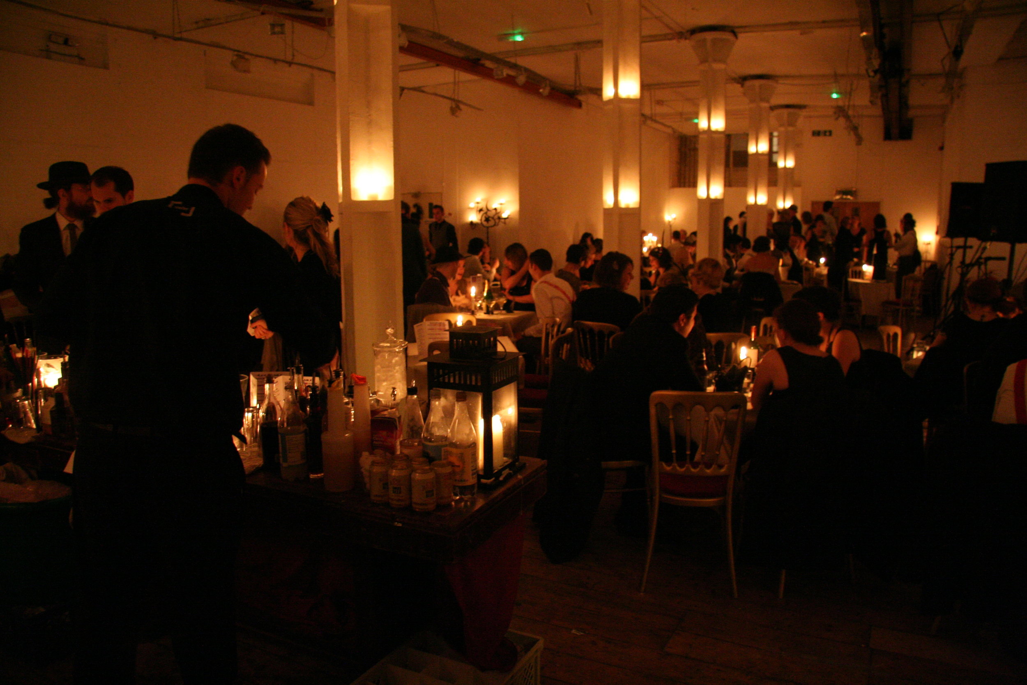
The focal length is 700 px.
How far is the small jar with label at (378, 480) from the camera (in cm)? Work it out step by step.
Edge pixels: (378, 457), (378, 503)
Real size ≈ 13.2 cm
Size in the image = 503 - 457 = 46 px
Depth = focal length * real size / size in the image = 700 * 13.2 / 46 = 200.9 cm
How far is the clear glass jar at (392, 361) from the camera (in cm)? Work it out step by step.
Edge pixels: (390, 328), (388, 403)
Real size ≈ 31.5 cm
Size in the image = sqrt((390 - 388)^2 + (403 - 328)^2) = 75 px
Depth = focal length * real size / size in the image = 700 * 31.5 / 75 = 294.0 cm
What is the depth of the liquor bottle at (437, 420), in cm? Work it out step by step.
Edge pixels: (438, 389), (433, 460)
Real size ≈ 21.1 cm
Size in the image = sqrt((438 - 433)^2 + (460 - 389)^2) = 71 px
Depth = focal length * real size / size in the image = 700 * 21.1 / 71 = 208.0 cm
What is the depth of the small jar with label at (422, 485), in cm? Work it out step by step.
Edge pixels: (423, 465), (424, 511)
Real size ≈ 12.9 cm
Size in the image = sqrt((424 - 423)^2 + (511 - 465)^2) = 46 px
Depth = focal length * real size / size in the image = 700 * 12.9 / 46 = 196.3 cm
